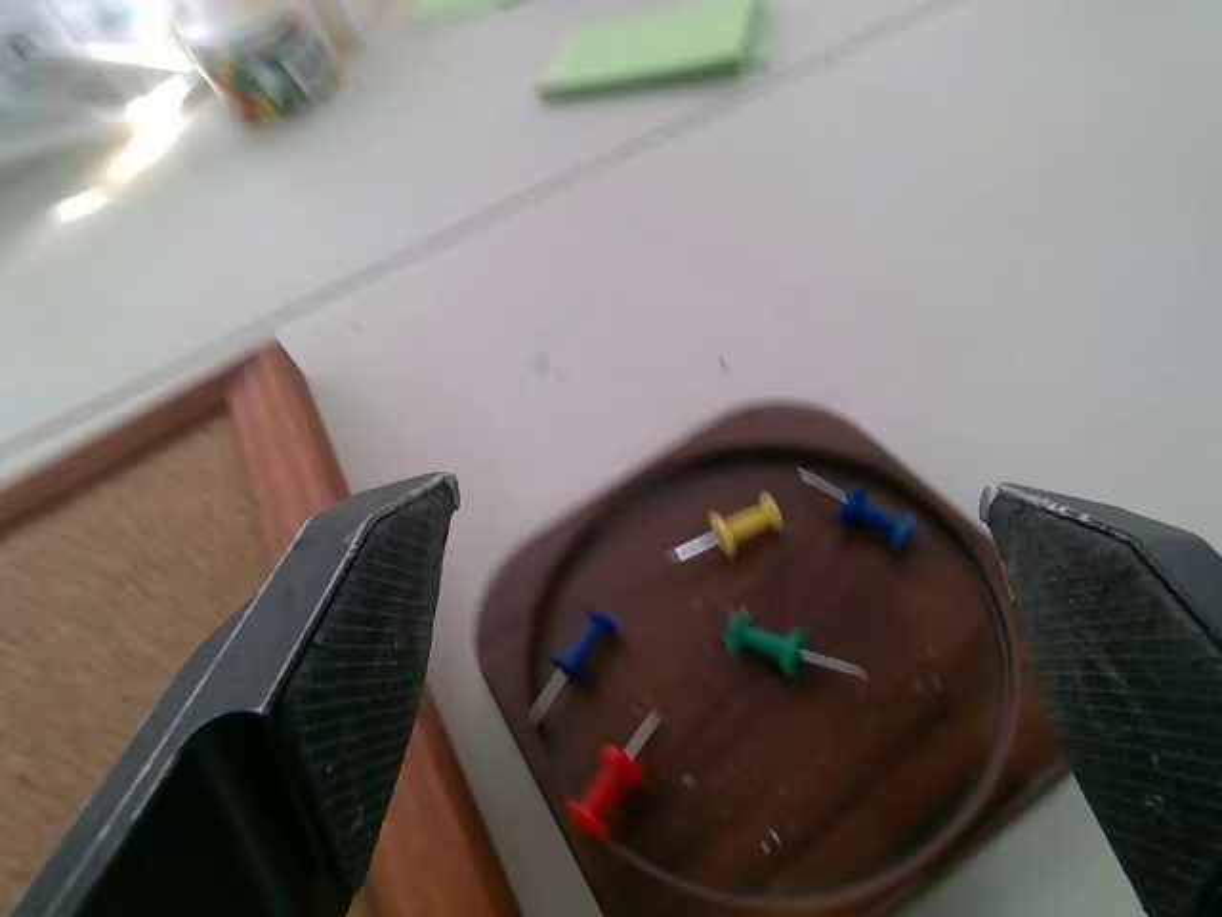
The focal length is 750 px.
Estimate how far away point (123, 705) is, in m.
0.160
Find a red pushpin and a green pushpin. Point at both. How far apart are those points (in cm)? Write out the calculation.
Red pushpin: pixel (621, 774), depth ≈ 12.8 cm
Green pushpin: pixel (787, 650), depth ≈ 13.6 cm
Gap in the image plane ≈ 3.6 cm
Depth gap = 13.6 − 12.8 = 0.8 cm
Total distance = √(gap in the image plane² + depth gap²) = √(3.6² + 0.8²) = 3.7 cm
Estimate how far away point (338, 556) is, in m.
0.070
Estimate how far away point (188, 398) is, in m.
0.218
